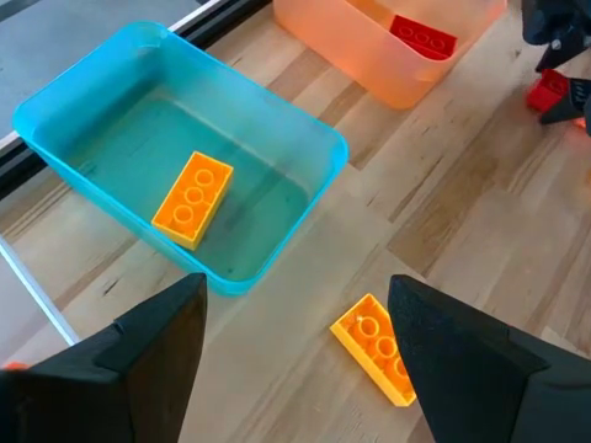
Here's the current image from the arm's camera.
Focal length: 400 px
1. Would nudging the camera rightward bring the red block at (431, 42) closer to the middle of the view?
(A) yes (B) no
(A)
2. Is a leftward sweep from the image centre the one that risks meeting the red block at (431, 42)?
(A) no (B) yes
(A)
